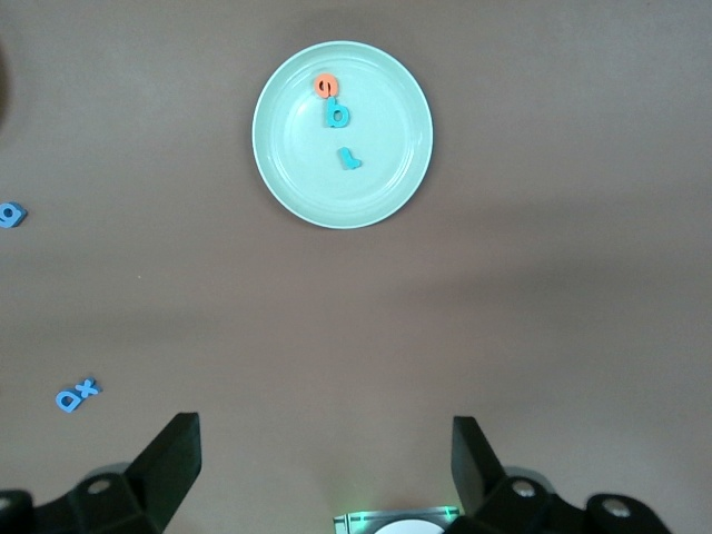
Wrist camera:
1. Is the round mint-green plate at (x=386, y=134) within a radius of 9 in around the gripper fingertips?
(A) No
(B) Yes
(A)
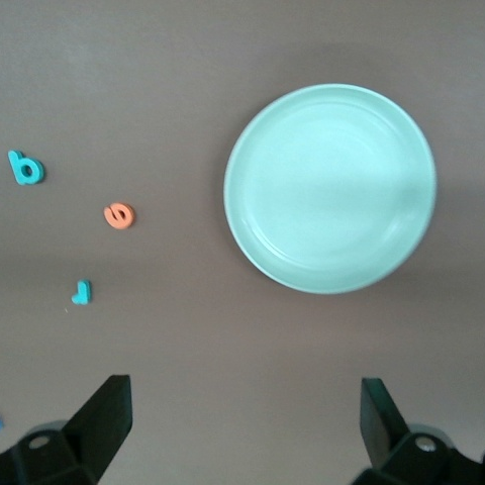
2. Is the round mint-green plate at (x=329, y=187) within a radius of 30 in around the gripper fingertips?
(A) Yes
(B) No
(A)
